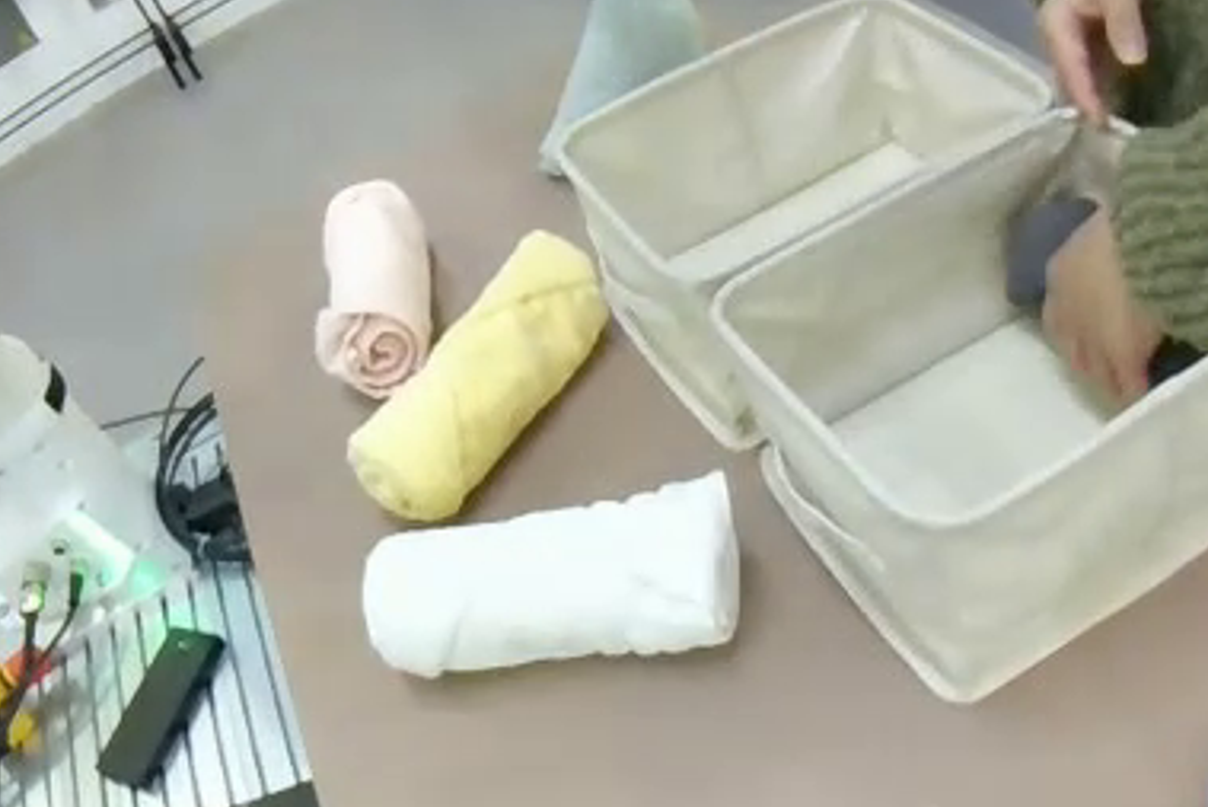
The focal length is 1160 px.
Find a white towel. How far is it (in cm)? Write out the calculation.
Pixel: (619, 575)
Edges: (367, 626), (736, 555)
Apparent span = sqrt((736 - 367)^2 + (626 - 555)^2) = 376 px
True span ≈ 21.2 cm
Depth = focal length * true span / apparent span = 1160 * 21.2 / 376 = 65.4 cm
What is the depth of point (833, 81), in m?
0.804
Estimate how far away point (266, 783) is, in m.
0.880
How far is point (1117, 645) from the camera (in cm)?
55.9
